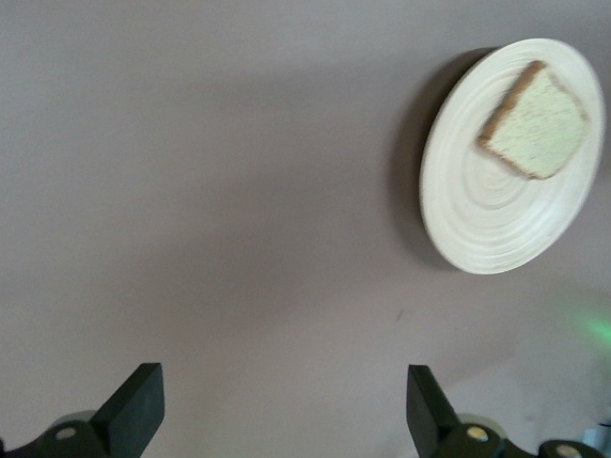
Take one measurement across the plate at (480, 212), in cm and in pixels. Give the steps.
Actual size ~ 30.0 cm
Edges: (462, 270), (560, 42)
Size in pixels = sqrt((560 - 462)**2 + (270 - 42)**2) = 248 px
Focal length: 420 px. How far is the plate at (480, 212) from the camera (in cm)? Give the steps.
Depth = focal length * actual size / size in pixels = 420 * 30.0 / 248 = 50.8 cm
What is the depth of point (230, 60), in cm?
39.1
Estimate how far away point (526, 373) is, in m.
0.762
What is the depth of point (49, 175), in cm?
36.1
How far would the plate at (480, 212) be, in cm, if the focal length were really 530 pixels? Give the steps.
Depth = focal length * actual size / size in pixels = 530 * 30.0 / 248 = 64.1 cm
